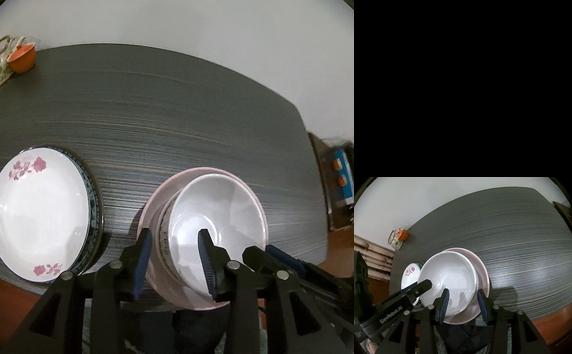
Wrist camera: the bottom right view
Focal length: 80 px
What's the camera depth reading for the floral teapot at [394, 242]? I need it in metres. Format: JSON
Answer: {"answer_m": 0.433}
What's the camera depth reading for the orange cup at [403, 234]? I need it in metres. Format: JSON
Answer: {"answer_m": 0.419}
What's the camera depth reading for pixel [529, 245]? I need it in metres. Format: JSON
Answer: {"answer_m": 0.158}
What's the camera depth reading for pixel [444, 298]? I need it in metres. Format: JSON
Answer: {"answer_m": 0.097}
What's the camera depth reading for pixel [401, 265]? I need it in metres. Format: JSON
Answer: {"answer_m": 0.416}
